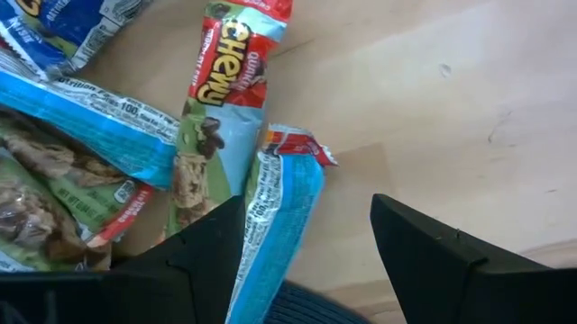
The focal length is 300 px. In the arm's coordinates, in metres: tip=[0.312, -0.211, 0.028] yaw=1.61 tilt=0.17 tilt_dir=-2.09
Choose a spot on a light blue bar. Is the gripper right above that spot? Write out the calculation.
Light blue bar: pixel (284, 202)
Going straight down, the gripper lands at: (317, 192)
Error right in the image ≈ -0.013 m
Error up in the image ≈ -0.003 m
Image right, in the arm's axes = (cos(yaw), sin(yaw)) = (cos(1.61), sin(1.61)) = (-0.039, 0.999)
Image up, in the arm's axes = (-sin(yaw), cos(yaw)) = (-0.999, -0.039)
Move = error right * image right + error up * image up = -0.013 * (-0.039, 0.999) + (-0.003) * (-0.999, -0.039) = (0.004, -0.013) m
Target = tip + move = (0.312, -0.211) + (0.004, -0.013) = (0.316, -0.224) m
Distance to move = sqrt(0.004^2 + (-0.013)^2) = 0.014 m
Lined up (within 0.02 m)? 0.014 < 0.02, so yes
